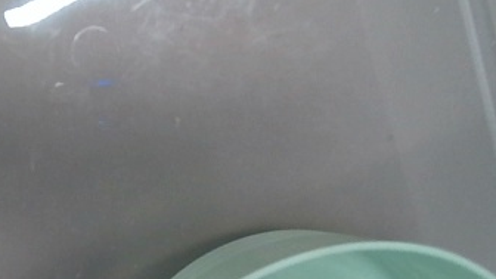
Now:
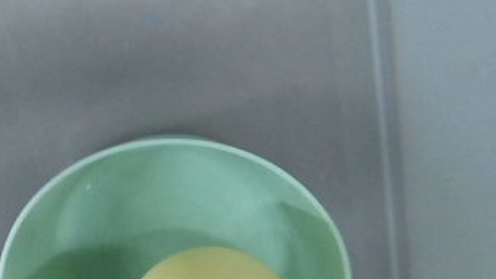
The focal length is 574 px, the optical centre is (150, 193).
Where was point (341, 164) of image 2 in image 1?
[463, 222]
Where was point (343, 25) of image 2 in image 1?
[439, 52]
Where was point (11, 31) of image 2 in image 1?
[28, 126]
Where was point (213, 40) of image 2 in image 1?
[283, 96]
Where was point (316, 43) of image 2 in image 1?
[410, 79]
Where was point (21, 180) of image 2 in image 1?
out of view
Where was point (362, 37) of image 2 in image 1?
[464, 62]
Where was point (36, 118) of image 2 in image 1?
[73, 230]
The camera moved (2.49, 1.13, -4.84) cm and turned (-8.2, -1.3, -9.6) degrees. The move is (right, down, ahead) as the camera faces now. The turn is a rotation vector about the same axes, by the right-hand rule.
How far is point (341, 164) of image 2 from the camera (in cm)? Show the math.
In image 1: (463, 222)
Lens distortion: small
With the camera's turn undone = (463, 222) rotated by (8.2, 1.3, 9.6) degrees = (476, 193)
Shift in x = 476 - 341 = 135 px
Pixels from centre = 476 - 150 = 326 px
Depth = (focal length * move right - pixels from centre * move ahead) / shift = (574 * 2.49 - 326 * (-4.84)) / 135 = (1429.26 - (-1577.84)) / 135 = 3007.1 / 135 = 22.3 cm
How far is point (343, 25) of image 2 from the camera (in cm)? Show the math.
In image 1: (439, 52)
Lens distortion: small
With the camera's turn undone = (439, 52) rotated by (8.2, 1.3, 9.6) degrees = (496, 14)
Shift in x = 496 - 343 = 153 px
Pixels from centre = 496 - 150 = 346 px
Depth = (focal length * move right - pixels from centre * move ahead) / shift = (574 * 2.49 - 346 * (-4.84)) / 153 = (1429.26 - (-1674.64)) / 153 = 3103.9 / 153 = 20.3 cm
